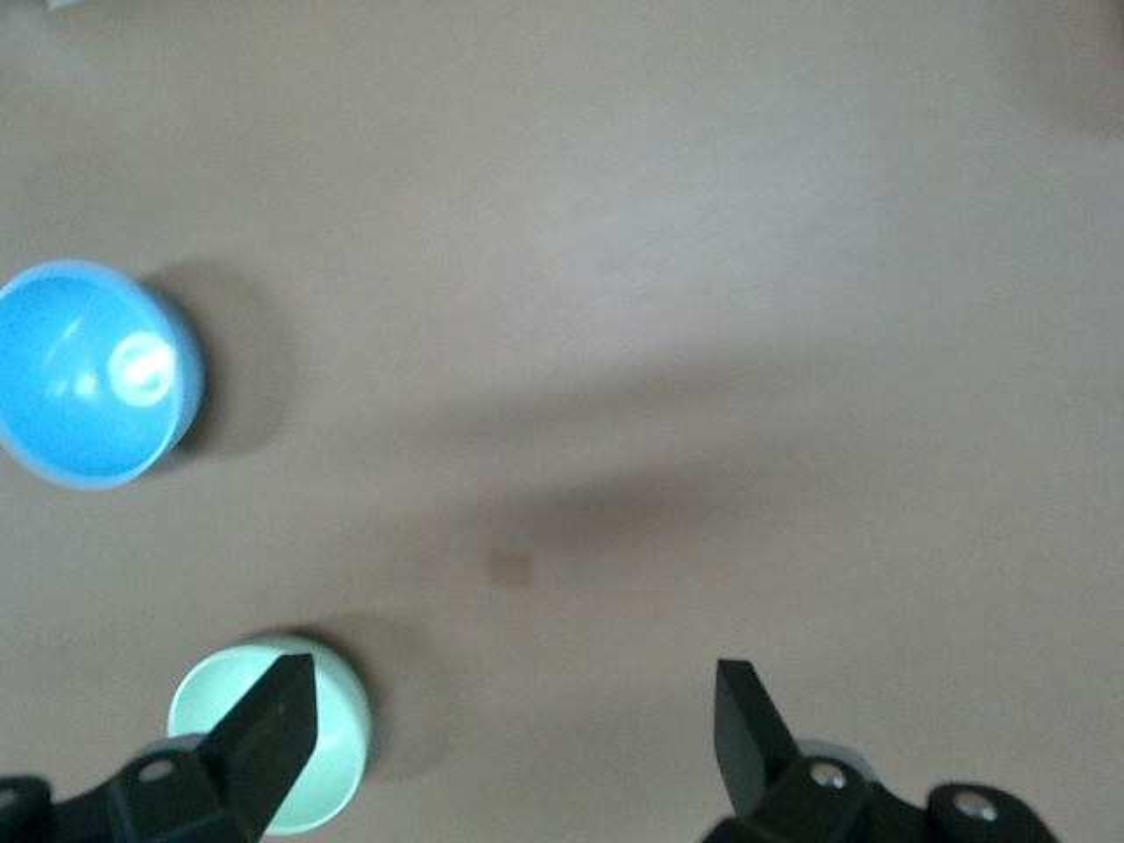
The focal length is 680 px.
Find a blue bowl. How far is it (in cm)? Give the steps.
Pixel: (88, 373)
Edges: (102, 267), (102, 489)
Span in the image = 489 - 267 = 222 px
Physical span ≈ 13.3 cm
Depth = focal length * physical span / span in the image = 680 * 13.3 / 222 = 40.7 cm
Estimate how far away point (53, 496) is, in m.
0.48
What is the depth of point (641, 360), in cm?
42.6
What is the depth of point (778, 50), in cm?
38.8
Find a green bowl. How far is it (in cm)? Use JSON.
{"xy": [334, 752], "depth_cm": 47.0}
